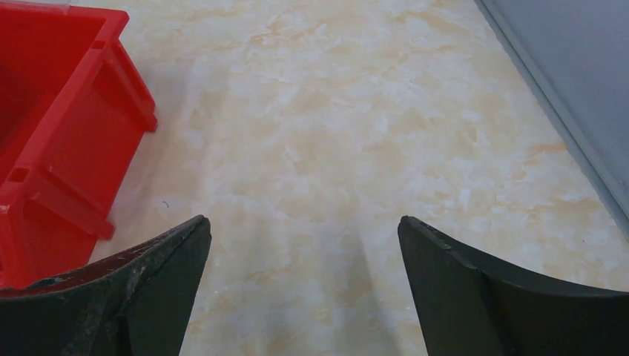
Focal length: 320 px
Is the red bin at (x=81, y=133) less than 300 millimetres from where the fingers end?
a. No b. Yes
b

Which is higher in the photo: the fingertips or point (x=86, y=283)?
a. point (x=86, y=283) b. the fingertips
b

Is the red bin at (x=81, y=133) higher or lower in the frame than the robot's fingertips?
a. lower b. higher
b

